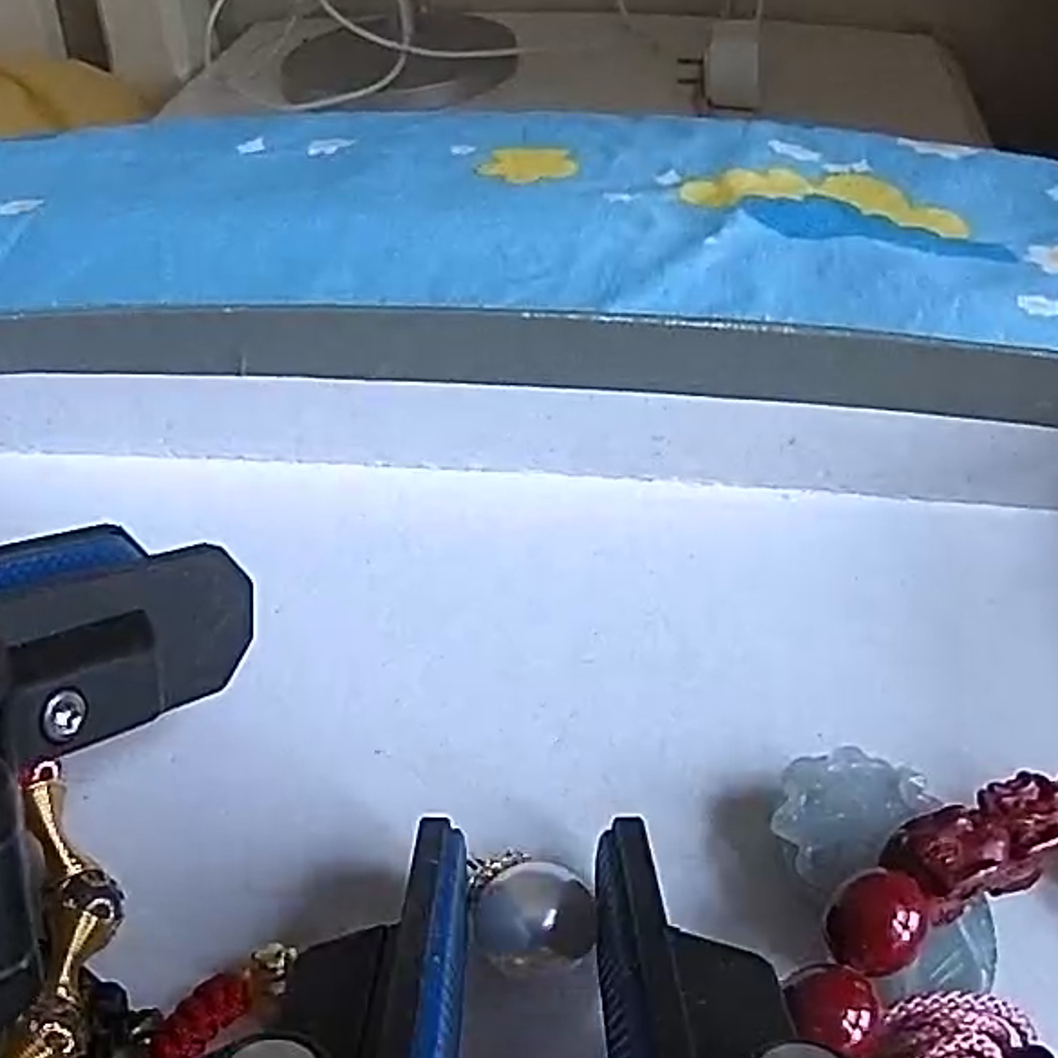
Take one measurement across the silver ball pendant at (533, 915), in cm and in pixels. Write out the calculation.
Actual span ≈ 1.3 cm
Edges: (533, 859), (533, 975)
Span in pixels = 975 - 859 = 116 px
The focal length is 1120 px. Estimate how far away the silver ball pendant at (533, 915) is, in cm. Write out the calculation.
Distance = focal length × actual span / span in pixels = 1120 × 1.3 / 116 = 12.6 cm
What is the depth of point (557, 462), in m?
0.181
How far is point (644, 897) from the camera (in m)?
0.102
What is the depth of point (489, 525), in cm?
17.7
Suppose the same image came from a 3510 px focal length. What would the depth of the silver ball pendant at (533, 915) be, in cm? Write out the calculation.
Distance = focal length × actual span / span in pixels = 3510 × 1.3 / 116 = 39.3 cm
